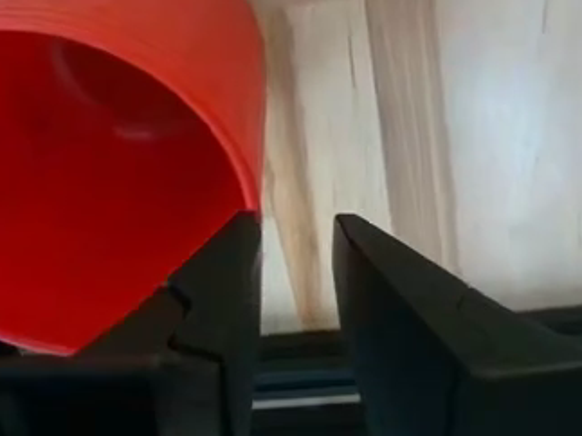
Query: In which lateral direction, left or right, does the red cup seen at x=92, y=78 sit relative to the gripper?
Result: left
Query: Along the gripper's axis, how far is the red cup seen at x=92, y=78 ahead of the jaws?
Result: 9.7 cm
